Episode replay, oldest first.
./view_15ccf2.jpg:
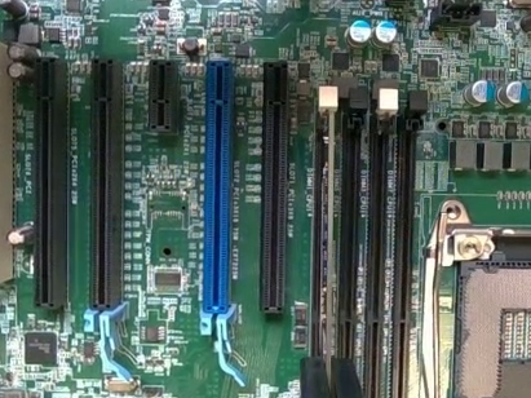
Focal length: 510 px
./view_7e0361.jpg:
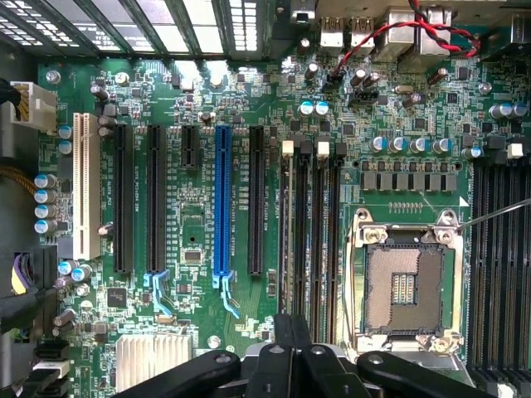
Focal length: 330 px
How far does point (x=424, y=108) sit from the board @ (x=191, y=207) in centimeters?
16.1 cm.
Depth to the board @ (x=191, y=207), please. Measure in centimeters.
20.6 cm.
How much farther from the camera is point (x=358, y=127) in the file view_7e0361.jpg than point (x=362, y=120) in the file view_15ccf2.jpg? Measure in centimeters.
3.1 cm.
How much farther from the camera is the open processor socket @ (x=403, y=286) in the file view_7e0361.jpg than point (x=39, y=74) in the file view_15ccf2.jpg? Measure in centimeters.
2.8 cm.
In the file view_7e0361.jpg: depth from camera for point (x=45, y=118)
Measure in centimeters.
18.9 cm.
